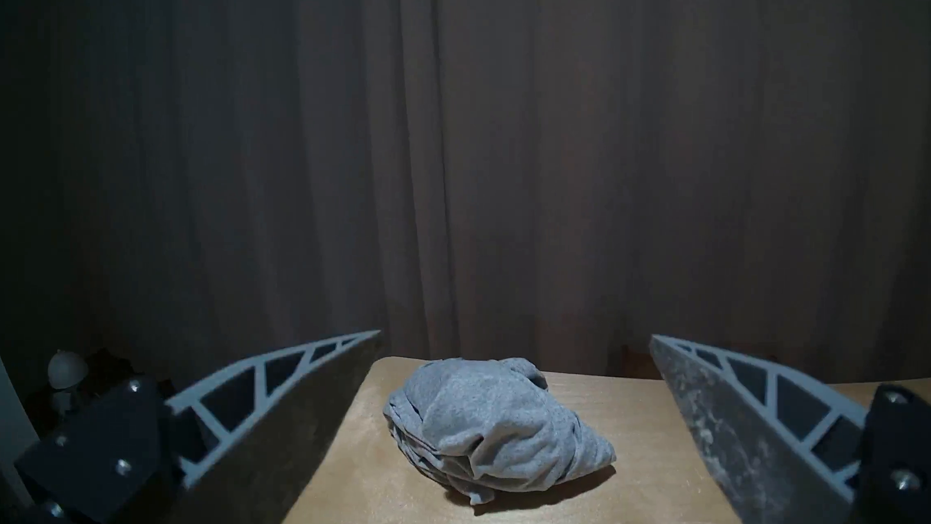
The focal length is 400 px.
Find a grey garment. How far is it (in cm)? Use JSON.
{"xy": [483, 427], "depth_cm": 23.2}
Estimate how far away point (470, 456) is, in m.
0.233
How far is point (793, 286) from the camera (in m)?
0.864
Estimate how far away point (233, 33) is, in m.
0.880
